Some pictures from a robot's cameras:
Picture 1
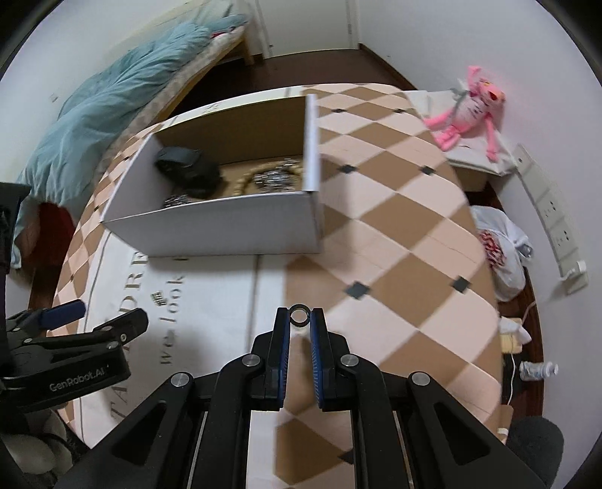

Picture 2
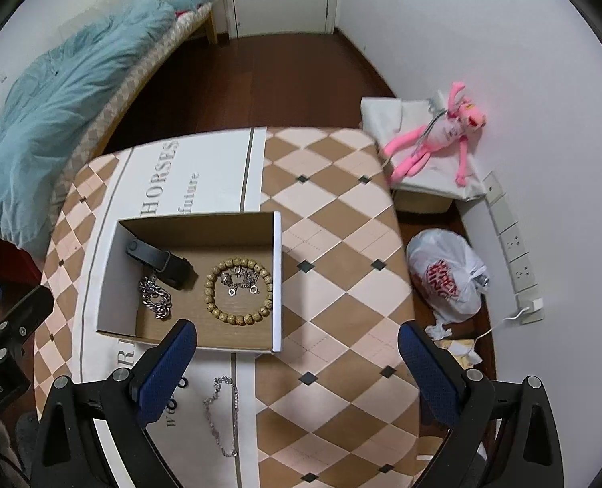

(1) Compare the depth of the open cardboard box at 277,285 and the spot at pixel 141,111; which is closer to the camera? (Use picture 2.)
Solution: the open cardboard box at 277,285
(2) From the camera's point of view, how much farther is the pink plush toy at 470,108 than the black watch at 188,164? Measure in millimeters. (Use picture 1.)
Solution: 275 millimeters
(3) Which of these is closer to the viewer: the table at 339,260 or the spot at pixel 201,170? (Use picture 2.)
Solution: the table at 339,260
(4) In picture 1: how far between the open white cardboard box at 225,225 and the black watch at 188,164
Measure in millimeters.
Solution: 93 millimeters
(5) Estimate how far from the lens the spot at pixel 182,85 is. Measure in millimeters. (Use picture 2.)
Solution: 1192 millimeters
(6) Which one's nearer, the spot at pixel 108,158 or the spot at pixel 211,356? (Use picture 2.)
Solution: the spot at pixel 211,356
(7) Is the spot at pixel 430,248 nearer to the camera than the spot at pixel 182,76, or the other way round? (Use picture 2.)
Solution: the spot at pixel 430,248
